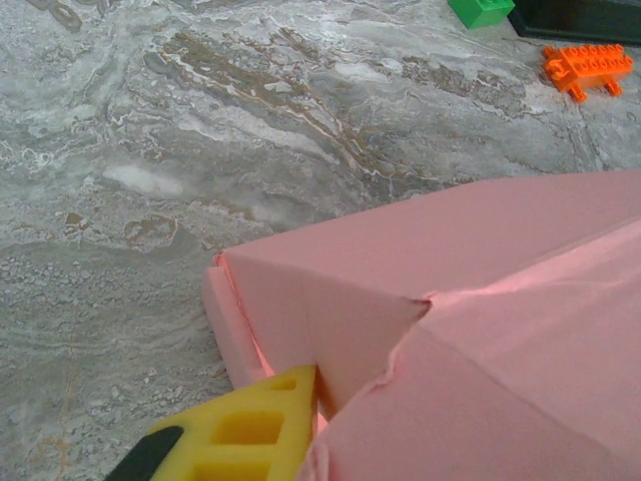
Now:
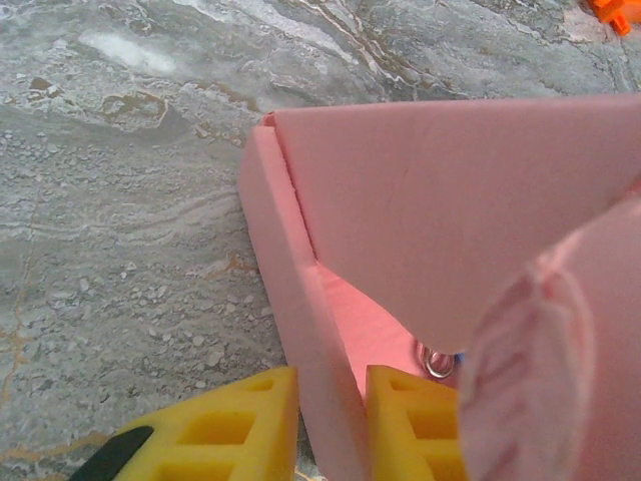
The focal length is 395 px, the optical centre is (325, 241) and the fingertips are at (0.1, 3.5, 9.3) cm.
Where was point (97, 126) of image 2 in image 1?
[120, 250]
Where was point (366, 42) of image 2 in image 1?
[345, 142]
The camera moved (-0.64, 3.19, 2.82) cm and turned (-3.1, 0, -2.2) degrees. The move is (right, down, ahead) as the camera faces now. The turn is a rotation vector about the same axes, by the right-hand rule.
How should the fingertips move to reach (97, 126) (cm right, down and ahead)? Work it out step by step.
In image 1: (120, 250)
Lens distortion: small
Corrected for the turn = (120, 250) rotated by (3.1, 0, 2.2) degrees = (120, 221)
Shift in y = 221 - 126 = 95 px
Pixels from centre = 221 - 241 = -20 px
Depth = (focal length * move down - pixels from centre * move ahead) / shift = (395 * 3.19 - (-20) * 2.82) / 95 = (1260.05 - (-56.4)) / 95 = 1316.45 / 95 = 13.9 cm
Right of the camera = (x - centre x) * depth / focal length = (97 - 325) * 13.9 / 395 = -8.0 cm
Down from the camera = (y - centre y) * depth / focal length = (126 - 241) * 13.9 / 395 = -4.0 cm
Offset = (right, down, depth) - fingertips = (-8.0, -4.0, 13.9) - (0.1, 3.5, 9.3) = (-8.1, -7.5, 4.6) cm
Between the fingers? no
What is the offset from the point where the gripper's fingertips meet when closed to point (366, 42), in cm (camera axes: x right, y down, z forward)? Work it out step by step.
In image 1: (345, 142)
Lens distortion: small
Corrected for the turn = (345, 142) rotated by (3.1, 0, 2.2) degrees = (350, 120)
Shift in y = 120 - 42 = 78 px
Pixels from centre = 120 - 241 = -121 px
Depth = (focal length * move down - pixels from centre * move ahead) / shift = (395 * 3.19 - (-121) * 2.82) / 78 = (1260.05 - (-341.22)) / 78 = 1601.27 / 78 = 20.5 cm
Right of the camera = (x - centre x) * depth / focal length = (366 - 325) * 20.5 / 395 = 2.1 cm
Down from the camera = (y - centre y) * depth / focal length = (42 - 241) * 20.5 / 395 = -10.3 cm
Offset = (right, down, depth) - fingertips = (2.1, -10.3, 20.5) - (0.1, 3.5, 9.3) = (2.0, -13.8, 11.2) cm
Between the fingers? no
